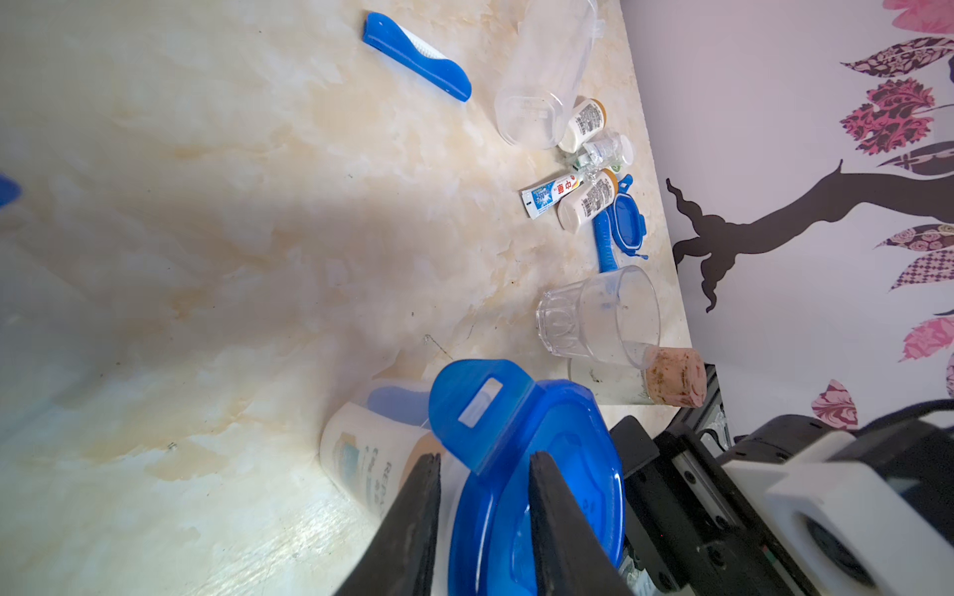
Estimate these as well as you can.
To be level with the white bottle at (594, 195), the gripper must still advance 33.5 cm.
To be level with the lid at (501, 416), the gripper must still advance 1.2 cm.
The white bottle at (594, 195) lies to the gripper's right.
